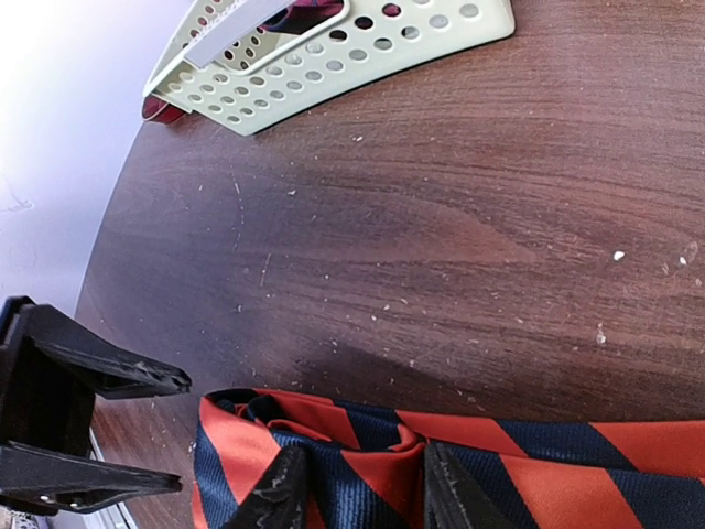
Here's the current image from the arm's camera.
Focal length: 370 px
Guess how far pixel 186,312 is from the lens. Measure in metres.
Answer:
0.237 metres
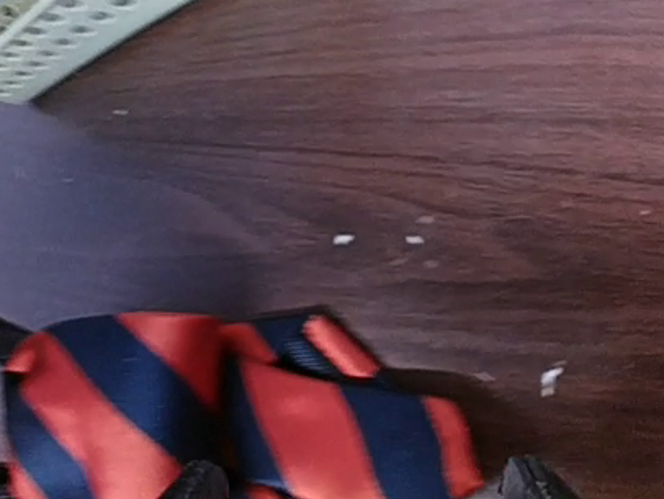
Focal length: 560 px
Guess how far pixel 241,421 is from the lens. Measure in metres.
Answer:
0.144 metres
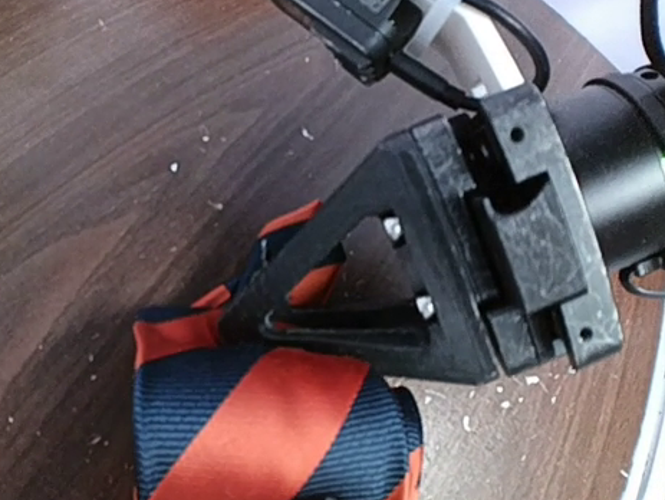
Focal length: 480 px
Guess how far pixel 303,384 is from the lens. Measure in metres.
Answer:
0.099 metres
